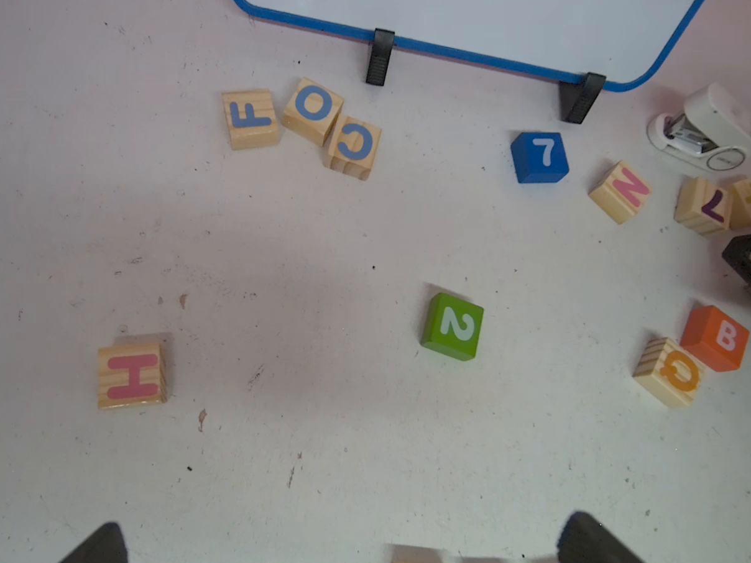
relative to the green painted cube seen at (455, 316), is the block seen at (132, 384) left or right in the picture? Left.
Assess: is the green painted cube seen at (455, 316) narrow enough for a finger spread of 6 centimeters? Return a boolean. True
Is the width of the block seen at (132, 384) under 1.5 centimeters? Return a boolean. False
